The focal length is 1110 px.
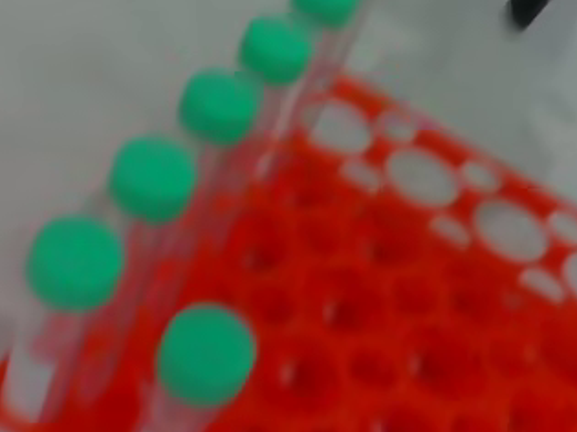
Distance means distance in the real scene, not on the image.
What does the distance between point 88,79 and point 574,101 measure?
0.248 metres

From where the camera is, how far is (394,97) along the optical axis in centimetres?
51.7

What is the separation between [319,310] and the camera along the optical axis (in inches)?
14.11

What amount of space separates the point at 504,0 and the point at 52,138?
28.2 cm

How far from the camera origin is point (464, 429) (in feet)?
1.130

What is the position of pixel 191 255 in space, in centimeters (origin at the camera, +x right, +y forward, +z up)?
(-3.1, 35.4, -1.3)

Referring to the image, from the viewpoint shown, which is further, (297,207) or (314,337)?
(297,207)

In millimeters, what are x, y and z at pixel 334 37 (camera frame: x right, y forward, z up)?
(15, 363, 59)

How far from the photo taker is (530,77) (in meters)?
0.562

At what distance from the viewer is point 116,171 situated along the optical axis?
0.276 meters

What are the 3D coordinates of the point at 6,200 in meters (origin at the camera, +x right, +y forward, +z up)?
(-0.103, 0.405, 0.006)

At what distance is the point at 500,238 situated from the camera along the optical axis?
18.47 inches

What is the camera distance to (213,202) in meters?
0.350

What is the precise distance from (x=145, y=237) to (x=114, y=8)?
0.233 metres

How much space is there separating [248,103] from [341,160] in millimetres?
97

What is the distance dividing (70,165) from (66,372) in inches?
6.22

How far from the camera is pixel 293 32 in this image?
330 mm

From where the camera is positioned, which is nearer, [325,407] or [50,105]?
[325,407]

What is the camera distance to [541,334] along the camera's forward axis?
1.244ft

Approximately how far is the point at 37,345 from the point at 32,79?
202mm

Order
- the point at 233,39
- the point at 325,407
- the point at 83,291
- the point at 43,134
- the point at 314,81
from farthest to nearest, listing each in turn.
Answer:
1. the point at 233,39
2. the point at 43,134
3. the point at 314,81
4. the point at 325,407
5. the point at 83,291

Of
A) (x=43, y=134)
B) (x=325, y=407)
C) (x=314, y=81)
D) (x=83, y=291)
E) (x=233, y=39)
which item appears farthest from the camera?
(x=233, y=39)
